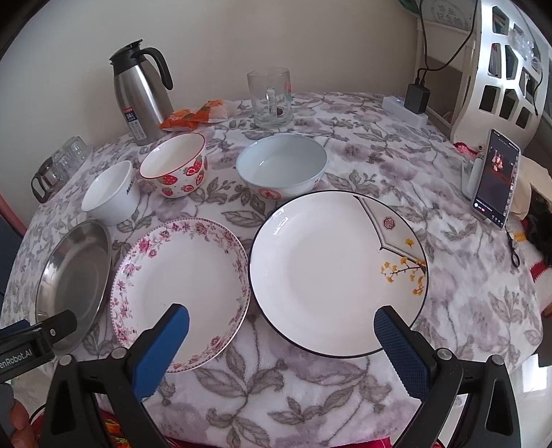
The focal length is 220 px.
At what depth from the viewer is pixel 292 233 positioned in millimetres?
246

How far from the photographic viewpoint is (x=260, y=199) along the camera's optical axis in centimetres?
30.1

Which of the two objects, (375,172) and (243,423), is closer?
(243,423)

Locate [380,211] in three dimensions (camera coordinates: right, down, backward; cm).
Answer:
(12.2, -1.7, -24.2)

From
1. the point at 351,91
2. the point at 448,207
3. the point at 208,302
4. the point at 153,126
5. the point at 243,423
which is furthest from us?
the point at 351,91

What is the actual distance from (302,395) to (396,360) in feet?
0.42

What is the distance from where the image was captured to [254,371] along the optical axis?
172 mm

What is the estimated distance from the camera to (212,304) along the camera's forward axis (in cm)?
21.4

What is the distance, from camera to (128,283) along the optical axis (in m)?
0.23

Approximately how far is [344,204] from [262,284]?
0.441ft

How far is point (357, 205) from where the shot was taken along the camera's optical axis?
9.92 inches

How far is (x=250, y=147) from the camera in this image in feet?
0.96

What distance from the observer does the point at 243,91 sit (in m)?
0.54

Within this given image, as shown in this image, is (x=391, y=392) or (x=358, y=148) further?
(x=358, y=148)

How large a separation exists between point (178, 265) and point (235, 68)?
0.53 m

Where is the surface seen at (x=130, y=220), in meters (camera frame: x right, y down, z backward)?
(-0.242, -0.010, -0.314)

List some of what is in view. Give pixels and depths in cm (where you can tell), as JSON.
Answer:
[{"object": "shiny steel basin", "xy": [73, 271]}, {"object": "pink-floral-rimmed plate", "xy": [182, 286], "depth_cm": 23.0}, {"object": "plain cream wall", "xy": [276, 29]}, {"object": "round counter", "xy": [348, 384], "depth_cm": 15.5}, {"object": "steel thermos", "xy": [138, 91], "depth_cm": 37.4}, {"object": "glossy white black-rimmed plate", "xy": [334, 271], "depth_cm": 22.6}]

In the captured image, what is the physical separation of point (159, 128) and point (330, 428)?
629 millimetres
